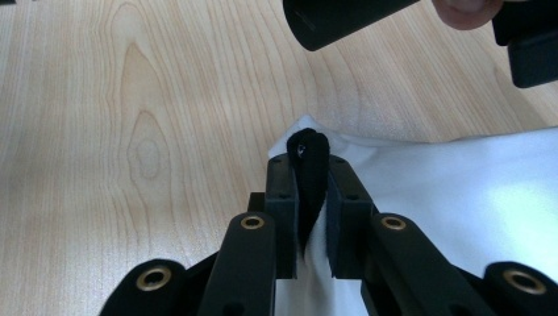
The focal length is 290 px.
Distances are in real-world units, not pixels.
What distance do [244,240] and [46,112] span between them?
17.2 centimetres

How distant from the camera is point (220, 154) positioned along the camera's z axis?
159mm

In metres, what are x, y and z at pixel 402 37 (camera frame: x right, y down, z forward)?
(0.088, -0.086, 0.203)

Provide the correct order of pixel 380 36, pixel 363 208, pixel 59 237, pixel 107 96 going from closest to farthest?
1. pixel 363 208
2. pixel 59 237
3. pixel 107 96
4. pixel 380 36

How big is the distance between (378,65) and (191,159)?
135mm

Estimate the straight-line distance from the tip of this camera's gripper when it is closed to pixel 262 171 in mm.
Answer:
47

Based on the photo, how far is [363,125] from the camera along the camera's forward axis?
170 millimetres

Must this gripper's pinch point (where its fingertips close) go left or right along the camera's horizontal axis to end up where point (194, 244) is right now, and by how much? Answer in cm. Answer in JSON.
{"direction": "left", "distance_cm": 5.0}

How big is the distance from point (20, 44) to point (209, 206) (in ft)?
0.574

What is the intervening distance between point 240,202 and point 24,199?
0.111 meters

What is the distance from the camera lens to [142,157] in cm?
15.8

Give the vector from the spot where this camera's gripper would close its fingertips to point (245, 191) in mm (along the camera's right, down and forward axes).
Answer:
(-26, 11, 39)

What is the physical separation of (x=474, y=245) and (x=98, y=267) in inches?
6.92

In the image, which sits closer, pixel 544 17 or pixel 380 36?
pixel 544 17

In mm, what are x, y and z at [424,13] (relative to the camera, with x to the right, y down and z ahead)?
(110, -109, 214)

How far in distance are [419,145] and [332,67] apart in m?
0.073

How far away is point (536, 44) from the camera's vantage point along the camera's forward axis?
3.08 inches

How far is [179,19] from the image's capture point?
0.204m

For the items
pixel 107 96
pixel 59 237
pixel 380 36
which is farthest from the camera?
pixel 380 36

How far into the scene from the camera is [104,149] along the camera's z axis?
0.521ft

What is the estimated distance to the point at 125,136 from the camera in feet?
0.534

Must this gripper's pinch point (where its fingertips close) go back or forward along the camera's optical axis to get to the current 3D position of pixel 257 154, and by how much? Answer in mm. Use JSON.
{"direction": "forward", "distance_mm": 48}

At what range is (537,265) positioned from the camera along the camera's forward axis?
0.135 metres

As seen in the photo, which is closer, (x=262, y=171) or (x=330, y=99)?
(x=262, y=171)

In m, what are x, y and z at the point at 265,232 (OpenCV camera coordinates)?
(-0.003, 0.017, 0.066)

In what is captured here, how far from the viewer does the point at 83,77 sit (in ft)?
0.590
